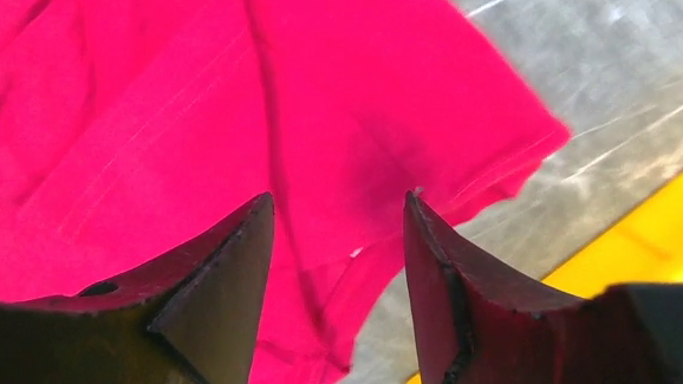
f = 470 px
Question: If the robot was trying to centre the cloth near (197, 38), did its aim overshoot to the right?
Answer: yes

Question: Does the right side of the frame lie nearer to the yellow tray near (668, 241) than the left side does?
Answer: yes

